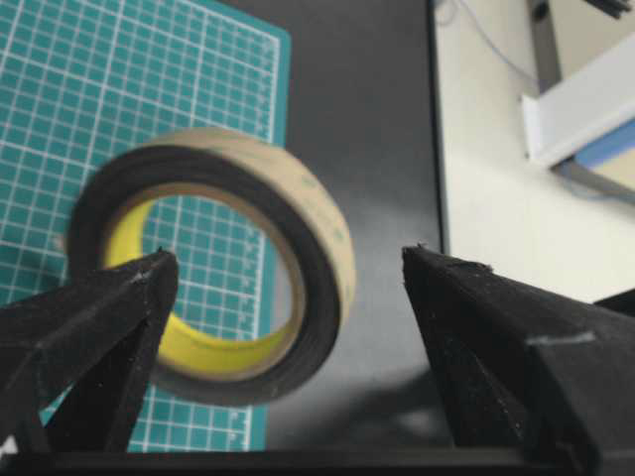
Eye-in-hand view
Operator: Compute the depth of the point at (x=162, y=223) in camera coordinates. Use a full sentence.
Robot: The distance from the camera to the point at (x=162, y=223) is 12.9 in.
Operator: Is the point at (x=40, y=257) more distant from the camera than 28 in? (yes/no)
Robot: No
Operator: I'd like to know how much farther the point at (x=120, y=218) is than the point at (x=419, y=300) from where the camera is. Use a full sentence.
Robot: The point at (x=120, y=218) sits deeper in the scene than the point at (x=419, y=300), by 2.1 in.
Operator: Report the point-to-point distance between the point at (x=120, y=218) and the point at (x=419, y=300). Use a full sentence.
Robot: A string stretched from the point at (x=120, y=218) to the point at (x=419, y=300) would measure 4.1 in.
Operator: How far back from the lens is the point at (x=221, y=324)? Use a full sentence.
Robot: Seen from the camera, the point at (x=221, y=324) lies at a depth of 12.7 in.
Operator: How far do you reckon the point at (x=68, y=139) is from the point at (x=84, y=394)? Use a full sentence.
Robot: The actual distance between the point at (x=68, y=139) and the point at (x=84, y=394) is close to 8.6 in.
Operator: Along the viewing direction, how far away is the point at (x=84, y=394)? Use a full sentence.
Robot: The estimated depth of the point at (x=84, y=394) from the camera is 5.2 in.
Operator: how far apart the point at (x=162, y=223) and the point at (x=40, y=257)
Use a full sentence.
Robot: The point at (x=40, y=257) lies at a distance from the point at (x=162, y=223) of about 2.5 in.
